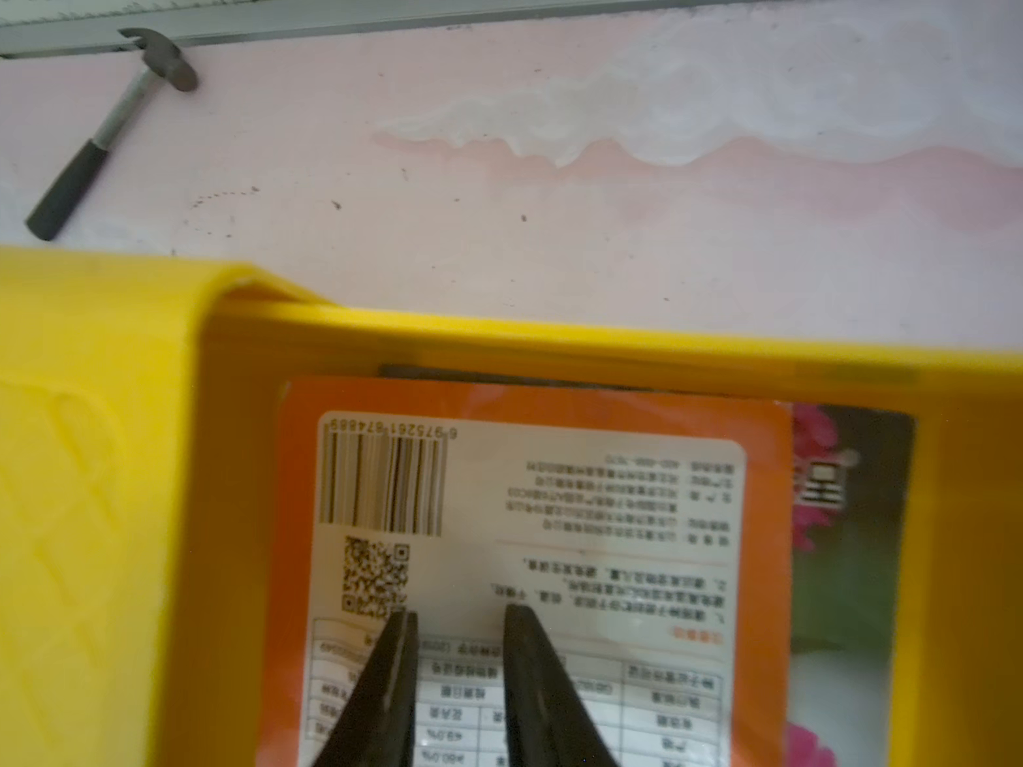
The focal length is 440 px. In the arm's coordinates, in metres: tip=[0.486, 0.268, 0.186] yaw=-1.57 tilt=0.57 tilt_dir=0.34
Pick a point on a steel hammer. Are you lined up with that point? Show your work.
Steel hammer: at (162, 55)
Going straight down, the gripper lands at: (457, 635)
Gap right in the picture ≈ -0.237 m
Gap up in the picture ≈ 0.274 m
Picture right, in the arm's axes = (cos(yaw), sin(yaw)) = (cos(-1.57), sin(-1.57)) = (0.001, -1.000)
Picture up, in the arm's axes = (-sin(yaw), cos(yaw)) = (1.000, 0.001)
Move = gap right * picture right + gap up * picture up = -0.237 * (0.001, -1.000) + 0.274 * (1.000, 0.001) = (0.274, 0.237) m
New position = tip + move = (0.486, 0.268) + (0.274, 0.237) = (0.760, 0.505) m
Length of the move = sqrt(0.274^2 + 0.237^2) = 0.362 m
Lined up (within 0.02 m)? 0.362 >= 0.02, so no
